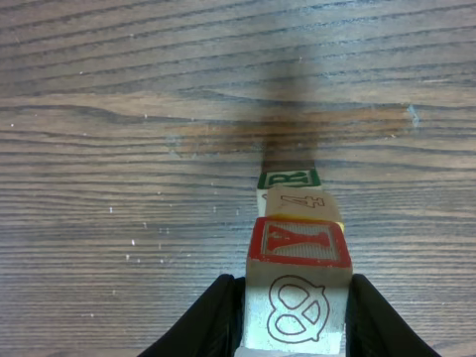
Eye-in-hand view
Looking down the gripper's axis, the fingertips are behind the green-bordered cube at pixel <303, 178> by 2.9 in.
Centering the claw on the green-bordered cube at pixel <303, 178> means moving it 0.4 in to the right and 0.1 in up.
